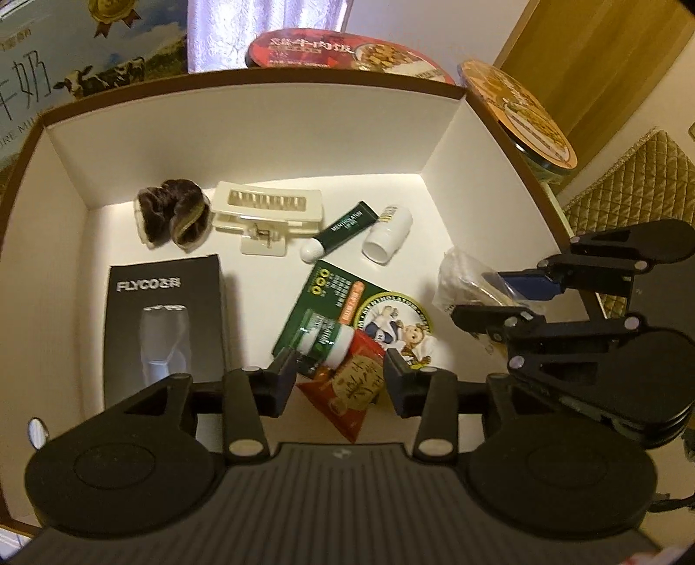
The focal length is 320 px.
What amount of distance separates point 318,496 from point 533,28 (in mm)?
569

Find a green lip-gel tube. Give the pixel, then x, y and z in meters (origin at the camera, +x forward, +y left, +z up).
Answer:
(343,230), at (0.260, -0.002, 0.037)

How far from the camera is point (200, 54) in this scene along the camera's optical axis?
0.904 meters

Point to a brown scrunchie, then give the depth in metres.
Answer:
(170, 213), 0.216 metres

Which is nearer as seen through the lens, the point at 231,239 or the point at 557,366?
the point at 557,366

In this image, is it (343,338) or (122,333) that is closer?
(122,333)

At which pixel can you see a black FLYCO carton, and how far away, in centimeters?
(161,317), 16.6 centimeters

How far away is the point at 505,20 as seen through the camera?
1.104 feet

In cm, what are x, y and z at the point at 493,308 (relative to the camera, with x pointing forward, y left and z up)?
(15.7, -8.0, -1.7)

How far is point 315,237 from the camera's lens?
25.2 cm

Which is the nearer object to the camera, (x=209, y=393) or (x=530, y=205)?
(x=209, y=393)

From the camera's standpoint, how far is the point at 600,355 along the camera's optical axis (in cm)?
9.2

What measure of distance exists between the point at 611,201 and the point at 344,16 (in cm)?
104.5

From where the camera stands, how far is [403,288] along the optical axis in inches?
10.31

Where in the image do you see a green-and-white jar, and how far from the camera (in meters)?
(326, 341), 0.199 meters

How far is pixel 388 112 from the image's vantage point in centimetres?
23.7

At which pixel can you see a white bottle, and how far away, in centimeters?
(387, 235), 25.1 centimeters

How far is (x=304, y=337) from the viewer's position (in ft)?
0.650

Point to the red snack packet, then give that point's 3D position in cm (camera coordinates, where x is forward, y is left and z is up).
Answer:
[354, 391], at (19.0, -0.8, -7.1)

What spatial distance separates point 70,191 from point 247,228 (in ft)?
0.522

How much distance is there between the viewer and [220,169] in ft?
0.798

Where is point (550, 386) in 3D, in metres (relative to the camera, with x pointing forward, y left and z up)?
(0.098, -0.079, -0.041)

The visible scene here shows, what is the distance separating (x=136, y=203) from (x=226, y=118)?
0.299 feet
